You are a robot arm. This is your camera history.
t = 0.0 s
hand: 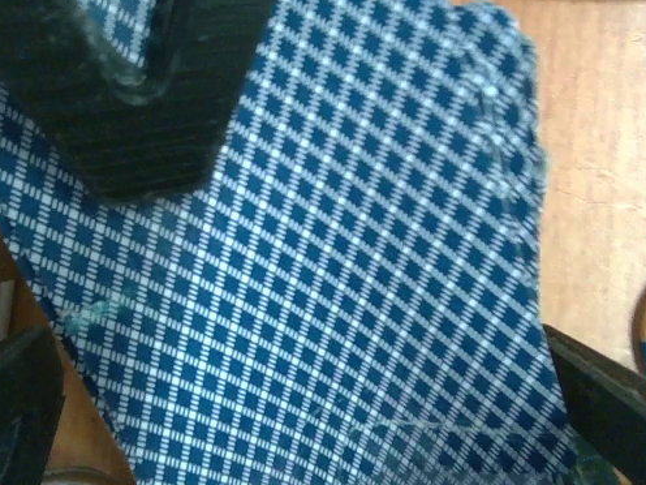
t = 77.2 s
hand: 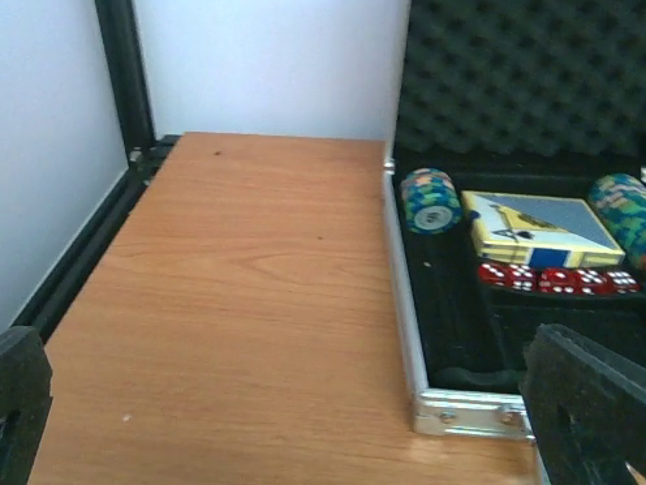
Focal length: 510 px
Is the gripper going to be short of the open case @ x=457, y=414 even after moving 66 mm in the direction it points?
yes
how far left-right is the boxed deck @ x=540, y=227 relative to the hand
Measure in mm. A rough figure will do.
177 right
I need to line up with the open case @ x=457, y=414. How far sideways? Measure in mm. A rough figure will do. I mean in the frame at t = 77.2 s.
84 right
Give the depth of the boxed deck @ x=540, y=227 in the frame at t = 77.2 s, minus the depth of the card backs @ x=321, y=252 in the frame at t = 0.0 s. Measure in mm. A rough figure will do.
279
